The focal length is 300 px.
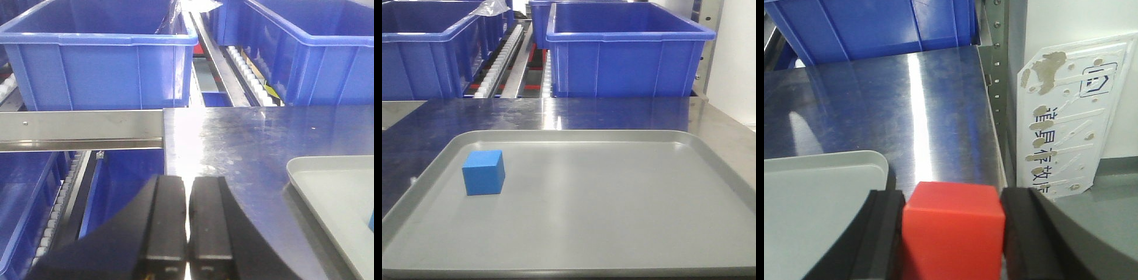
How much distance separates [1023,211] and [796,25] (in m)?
0.524

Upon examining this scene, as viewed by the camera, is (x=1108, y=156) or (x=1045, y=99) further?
(x=1108, y=156)

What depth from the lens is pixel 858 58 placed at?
1.816 ft

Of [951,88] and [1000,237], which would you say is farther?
[951,88]

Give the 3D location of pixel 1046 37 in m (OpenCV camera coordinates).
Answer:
(0.233, -0.250, 0.733)

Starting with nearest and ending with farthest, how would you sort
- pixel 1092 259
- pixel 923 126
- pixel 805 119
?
1. pixel 1092 259
2. pixel 923 126
3. pixel 805 119

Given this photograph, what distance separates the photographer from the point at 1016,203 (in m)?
0.105

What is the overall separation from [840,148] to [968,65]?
0.235 meters

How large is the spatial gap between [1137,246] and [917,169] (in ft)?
3.264

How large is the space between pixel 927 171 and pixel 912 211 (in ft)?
0.827

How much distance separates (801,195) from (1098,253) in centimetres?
34.2

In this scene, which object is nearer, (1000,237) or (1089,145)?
(1000,237)

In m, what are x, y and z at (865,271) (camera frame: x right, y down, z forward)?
(-0.021, 0.033, 0.077)

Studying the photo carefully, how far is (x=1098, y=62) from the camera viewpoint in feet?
2.606

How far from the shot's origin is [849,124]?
422mm

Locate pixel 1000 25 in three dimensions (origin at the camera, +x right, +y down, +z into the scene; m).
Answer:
(0.107, -0.248, 0.644)

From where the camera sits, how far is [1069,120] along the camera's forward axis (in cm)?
91.7

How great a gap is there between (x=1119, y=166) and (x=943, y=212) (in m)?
1.230

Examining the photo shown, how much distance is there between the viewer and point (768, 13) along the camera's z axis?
18.34 inches

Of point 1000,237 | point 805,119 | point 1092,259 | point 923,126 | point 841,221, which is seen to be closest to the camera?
point 1092,259

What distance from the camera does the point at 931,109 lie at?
0.423 m

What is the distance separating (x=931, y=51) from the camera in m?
0.527

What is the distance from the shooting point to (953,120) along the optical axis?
1.315ft
